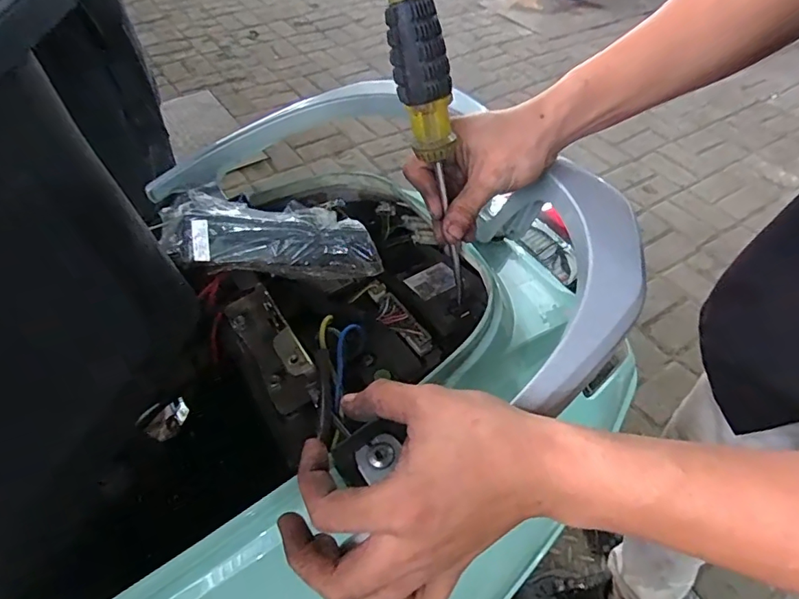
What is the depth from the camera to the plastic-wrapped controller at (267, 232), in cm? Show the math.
Opposite edges: (162, 219), (378, 251)
True size across the line of sight ≈ 17.1 cm
Size in pixels = √((378 − 162)² + (251 − 219)²) = 218 px
Focal length ≈ 490 px
Depth = focal length × true size ÷ size in pixels = 490 × 17.1 ÷ 218 = 38.4 cm
